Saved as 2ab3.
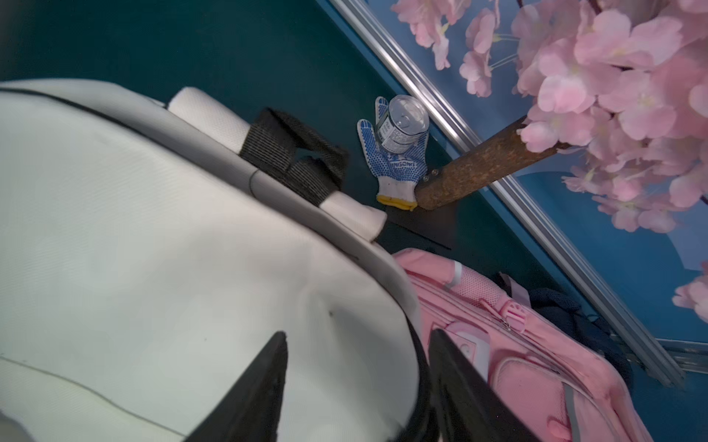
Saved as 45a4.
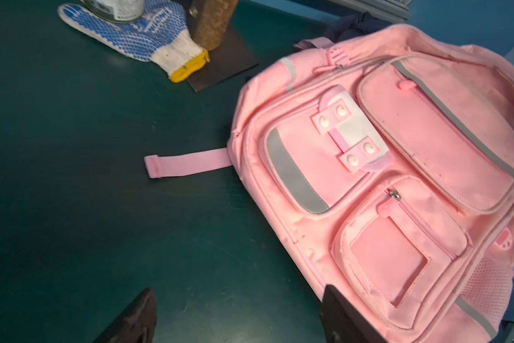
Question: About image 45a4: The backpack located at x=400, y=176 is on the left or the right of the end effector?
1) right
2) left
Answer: 1) right

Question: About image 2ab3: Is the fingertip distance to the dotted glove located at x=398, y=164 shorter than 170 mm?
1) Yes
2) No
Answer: 2) No

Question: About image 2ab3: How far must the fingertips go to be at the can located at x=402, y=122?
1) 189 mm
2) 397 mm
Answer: 2) 397 mm

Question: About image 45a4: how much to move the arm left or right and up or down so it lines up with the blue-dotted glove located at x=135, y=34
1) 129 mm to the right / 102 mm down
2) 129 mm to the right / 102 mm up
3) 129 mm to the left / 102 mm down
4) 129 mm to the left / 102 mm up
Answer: 4) 129 mm to the left / 102 mm up

